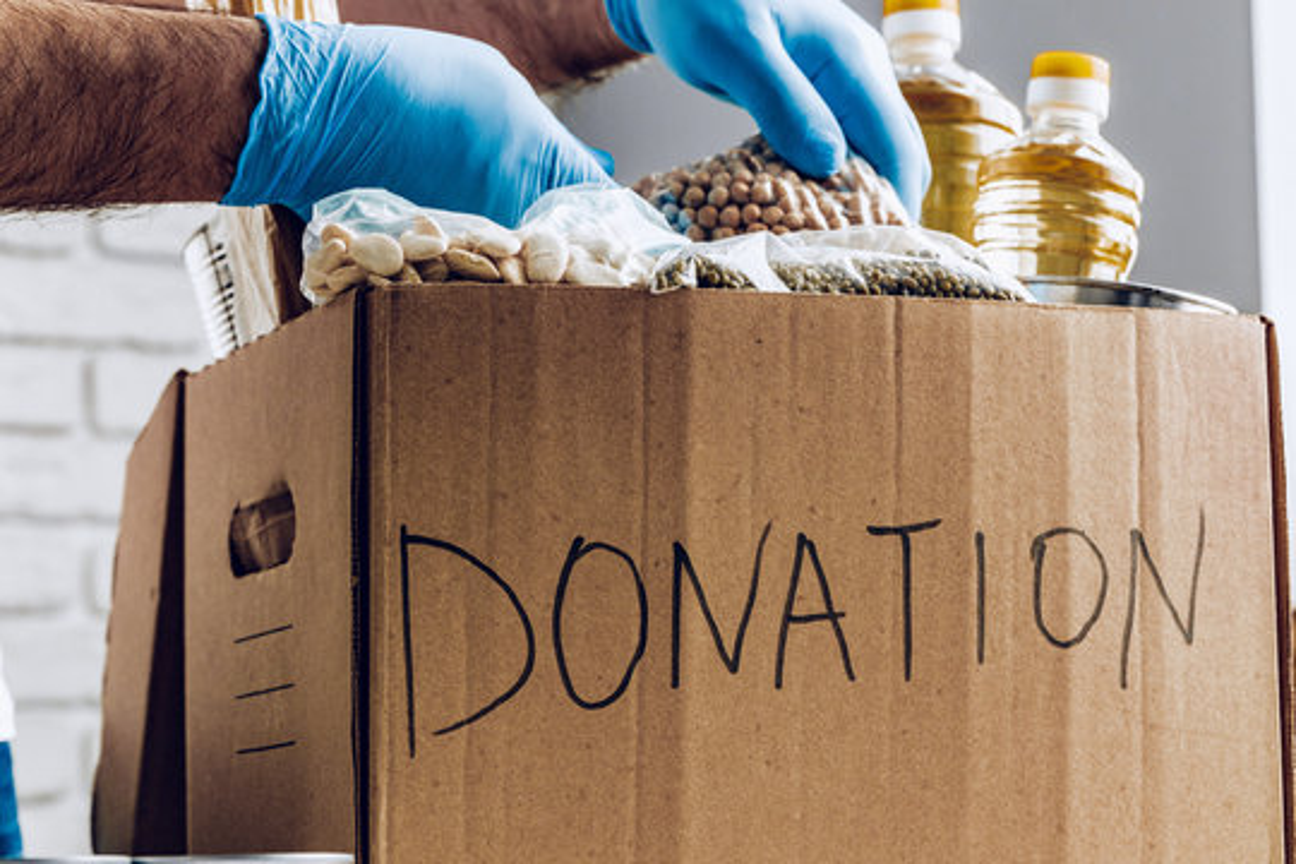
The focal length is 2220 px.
shallower of the plastic bag of food located at (481, 243) and the blue latex glove located at (402, 123) - the plastic bag of food
